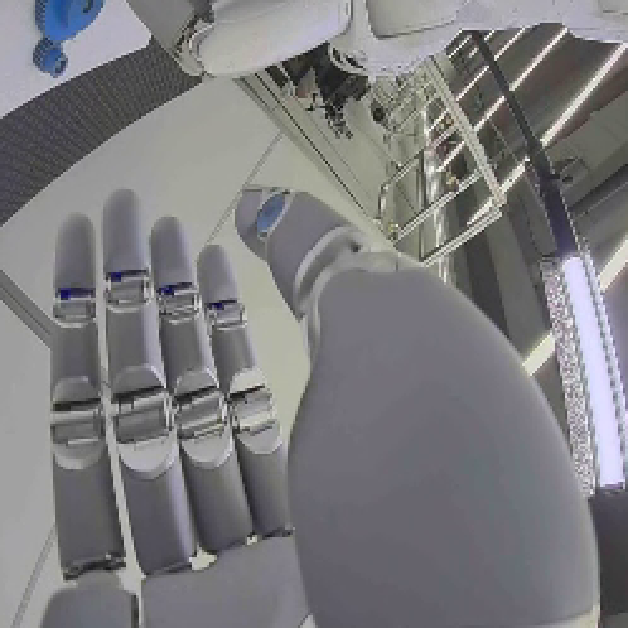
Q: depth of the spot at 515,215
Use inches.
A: 84.5 in.
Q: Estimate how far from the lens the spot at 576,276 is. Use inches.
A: 20.2 in.
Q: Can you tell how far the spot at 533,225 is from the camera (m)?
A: 1.992 m.
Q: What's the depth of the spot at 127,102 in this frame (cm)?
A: 38.0 cm.
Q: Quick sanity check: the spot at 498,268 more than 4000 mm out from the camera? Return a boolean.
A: False
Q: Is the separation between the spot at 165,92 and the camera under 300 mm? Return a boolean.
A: False
